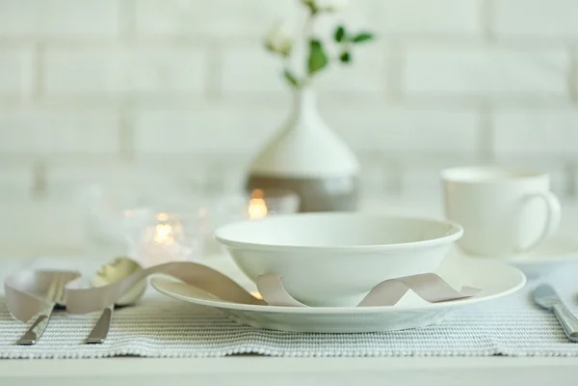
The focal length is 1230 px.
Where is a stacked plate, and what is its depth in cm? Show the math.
Position in the image: (349, 271)
Endpoints: (152, 283), (519, 271)
Span in the image = √((519 − 152)² + (283 − 271)²) = 367 px
True span ≈ 26.3 cm
Distance = focal length × true span / span in the image = 1230 × 26.3 / 367 = 88.1 cm
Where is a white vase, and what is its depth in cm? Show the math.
Position in the image: (308, 160)
Endpoints: (284, 124), (342, 209)
Span in the image = √((342 − 284)² + (209 − 124)²) = 103 px
True span ≈ 11.4 cm
Distance = focal length × true span / span in the image = 1230 × 11.4 / 103 = 136.1 cm
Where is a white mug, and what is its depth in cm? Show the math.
Position in the image: (500, 208)
Endpoints: (444, 197), (559, 221)
Span in the image = √((559 − 444)² + (221 − 197)²) = 117 px
True span ≈ 10.9 cm
Distance = focal length × true span / span in the image = 1230 × 10.9 / 117 = 114.6 cm
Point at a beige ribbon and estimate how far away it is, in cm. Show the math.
Position in the image: (208, 281)
Endpoints: (8, 292), (474, 289)
Span in the image = √((474 − 8)² + (292 − 289)²) = 466 px
True span ≈ 35.6 cm
Distance = focal length × true span / span in the image = 1230 × 35.6 / 466 = 94.0 cm
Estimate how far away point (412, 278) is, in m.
0.873
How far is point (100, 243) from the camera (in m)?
1.273
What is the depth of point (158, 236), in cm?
117.7
